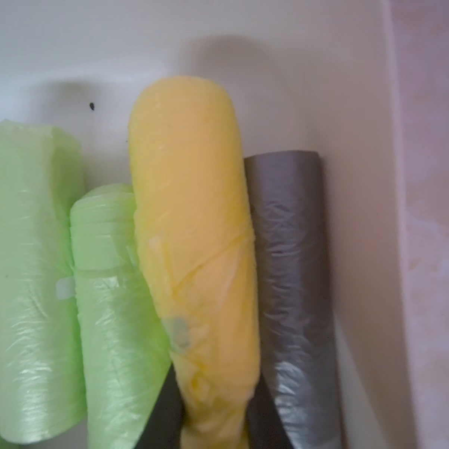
Would it be a mistake to describe the pale green roll at (30, 158) as being to the right of the yellow roll at (192, 220) in this photo? Yes.
When swapping the yellow roll at (192, 220) and the pale green roll at (30, 158), which object travels toward the right of the frame: the yellow roll at (192, 220) or the pale green roll at (30, 158)? The pale green roll.
If the camera's near clipping plane were pushed steadily outward, which of the yellow roll at (192, 220) or the pale green roll at (30, 158) would get clipped first? The yellow roll.
